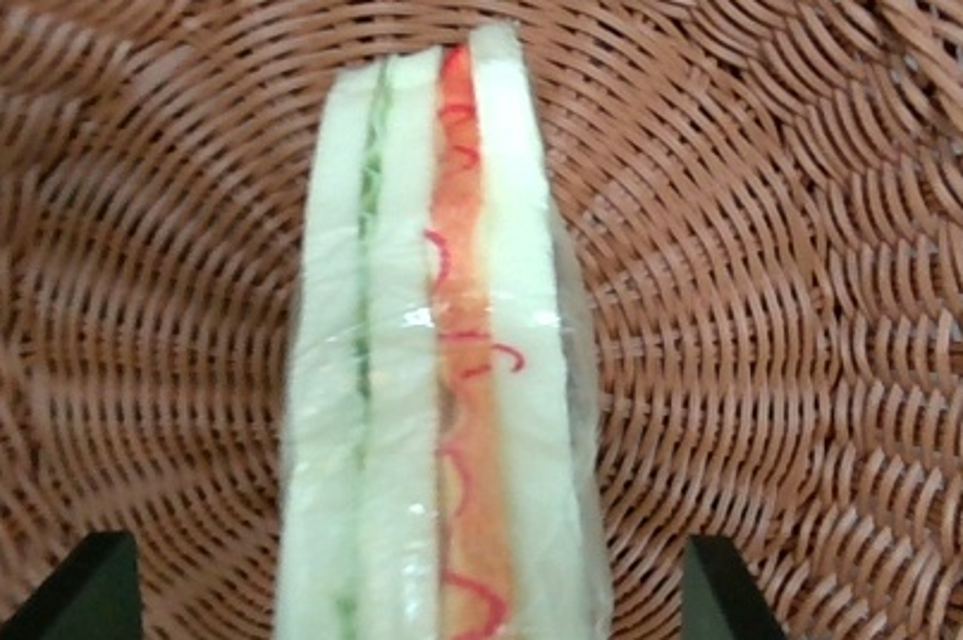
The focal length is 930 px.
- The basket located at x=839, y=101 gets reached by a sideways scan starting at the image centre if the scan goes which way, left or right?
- Right
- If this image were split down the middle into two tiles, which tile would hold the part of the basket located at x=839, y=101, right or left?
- Right
